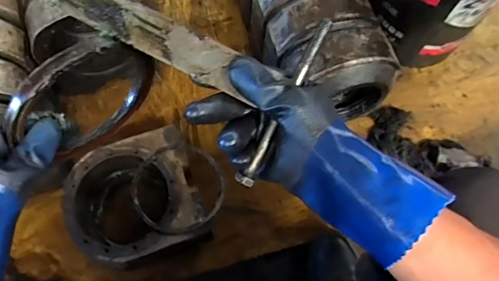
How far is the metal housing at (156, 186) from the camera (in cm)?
79.6
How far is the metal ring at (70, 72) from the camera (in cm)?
39.5
